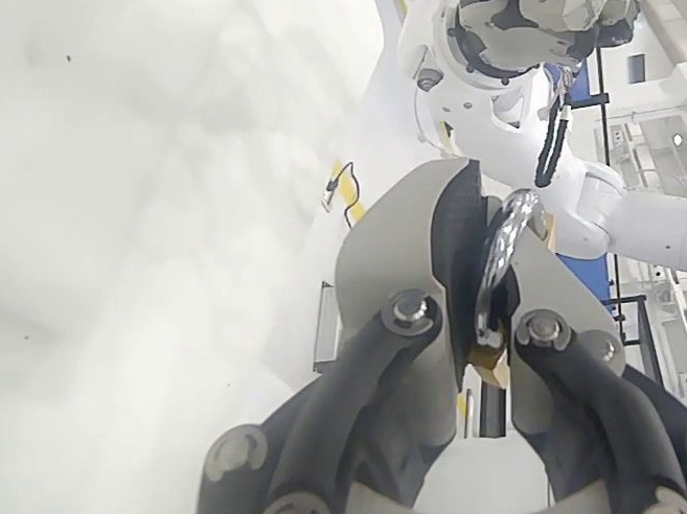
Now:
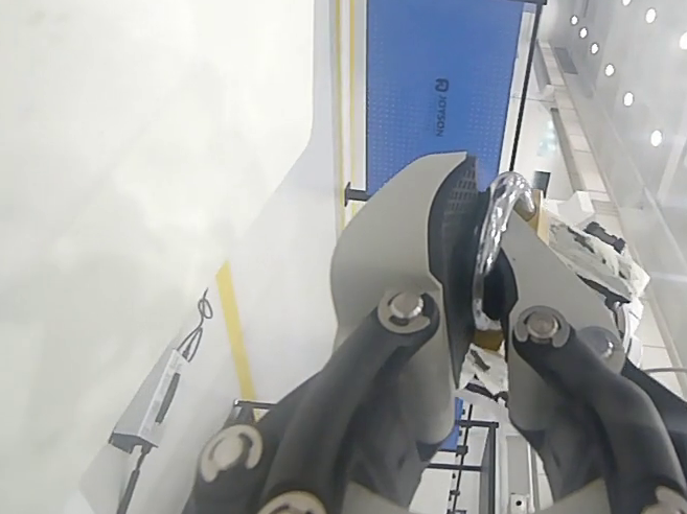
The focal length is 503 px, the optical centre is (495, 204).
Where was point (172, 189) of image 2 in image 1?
[269, 74]
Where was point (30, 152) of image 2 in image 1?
[138, 26]
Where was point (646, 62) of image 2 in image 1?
out of view
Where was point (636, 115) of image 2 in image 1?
out of view
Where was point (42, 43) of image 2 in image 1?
out of view
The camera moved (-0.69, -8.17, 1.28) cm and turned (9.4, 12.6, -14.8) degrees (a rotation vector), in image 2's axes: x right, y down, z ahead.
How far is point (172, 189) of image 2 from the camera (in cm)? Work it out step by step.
In image 1: (269, 74)
Lens distortion: too large to triangulate
Depth by eye ≈ 33.9 cm
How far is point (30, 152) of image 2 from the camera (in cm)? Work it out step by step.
In image 1: (138, 26)
Lens distortion: too large to triangulate
Depth by eye ≈ 21.1 cm
